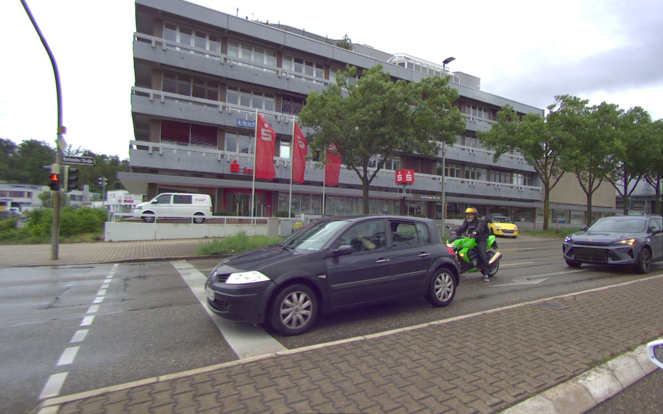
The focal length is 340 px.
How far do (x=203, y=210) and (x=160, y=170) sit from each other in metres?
6.49

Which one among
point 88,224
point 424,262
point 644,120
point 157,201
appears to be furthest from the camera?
point 644,120

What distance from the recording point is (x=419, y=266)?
5282 mm

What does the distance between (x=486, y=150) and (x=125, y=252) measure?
44.8 metres

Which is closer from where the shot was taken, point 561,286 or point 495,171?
point 561,286

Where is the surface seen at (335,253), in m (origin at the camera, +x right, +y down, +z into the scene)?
(0.02, 0.57, 4.53)

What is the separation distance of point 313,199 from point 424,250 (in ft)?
95.3

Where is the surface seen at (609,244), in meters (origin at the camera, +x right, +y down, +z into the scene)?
(7.23, 0.89, 8.91)

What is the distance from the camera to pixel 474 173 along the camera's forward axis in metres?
47.9

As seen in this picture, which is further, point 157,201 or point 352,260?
point 157,201

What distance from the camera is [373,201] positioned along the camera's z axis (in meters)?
37.6

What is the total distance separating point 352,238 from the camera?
18.8 ft

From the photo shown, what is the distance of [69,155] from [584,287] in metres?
15.0

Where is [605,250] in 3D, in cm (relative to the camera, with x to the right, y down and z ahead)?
(718, 105, 898)

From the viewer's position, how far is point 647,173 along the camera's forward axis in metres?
40.4

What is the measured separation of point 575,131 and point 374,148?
17.7 meters

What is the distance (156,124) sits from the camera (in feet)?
87.9

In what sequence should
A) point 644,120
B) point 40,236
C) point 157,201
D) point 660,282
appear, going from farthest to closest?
point 644,120 → point 157,201 → point 40,236 → point 660,282

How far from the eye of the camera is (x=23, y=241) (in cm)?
1577

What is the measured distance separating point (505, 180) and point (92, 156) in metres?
48.5

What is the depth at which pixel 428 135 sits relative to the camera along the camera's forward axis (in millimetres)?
17747

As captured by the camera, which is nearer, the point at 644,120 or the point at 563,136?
the point at 563,136

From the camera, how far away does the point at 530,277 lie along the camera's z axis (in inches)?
307
